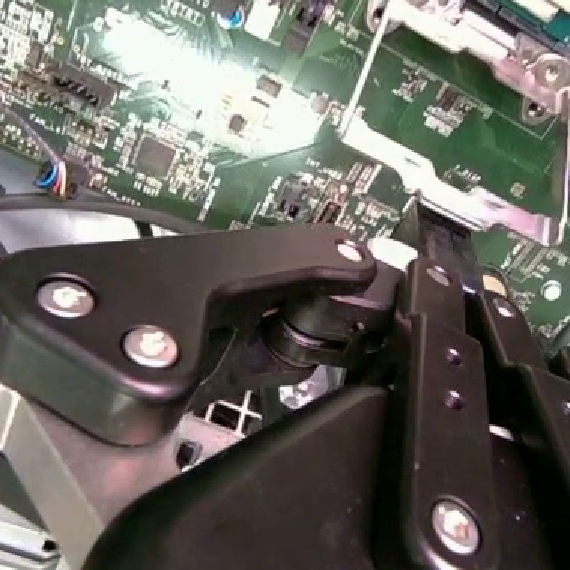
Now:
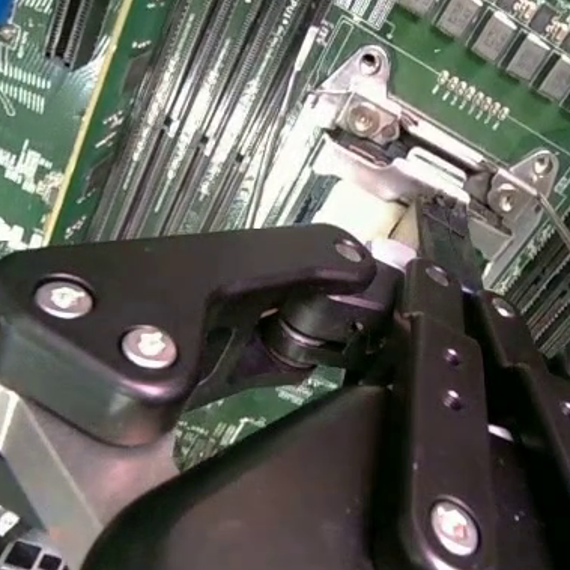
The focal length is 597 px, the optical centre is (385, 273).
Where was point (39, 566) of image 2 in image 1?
hidden
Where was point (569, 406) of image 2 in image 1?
on the gripper
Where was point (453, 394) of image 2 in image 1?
on the gripper
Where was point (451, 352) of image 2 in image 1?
on the gripper
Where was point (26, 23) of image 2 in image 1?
out of view
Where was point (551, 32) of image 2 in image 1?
out of view
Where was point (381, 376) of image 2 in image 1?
on the gripper
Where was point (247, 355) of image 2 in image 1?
on the gripper
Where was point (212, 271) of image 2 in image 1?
on the gripper
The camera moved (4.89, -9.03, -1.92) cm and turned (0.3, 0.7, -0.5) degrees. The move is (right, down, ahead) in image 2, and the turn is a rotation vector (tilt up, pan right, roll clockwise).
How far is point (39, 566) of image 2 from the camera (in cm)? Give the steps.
In image 1: hidden, so can't triangulate
Depth: about 25.3 cm
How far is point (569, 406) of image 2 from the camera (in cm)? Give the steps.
In image 1: it moves with the camera, so can't triangulate
Depth: about 9.7 cm
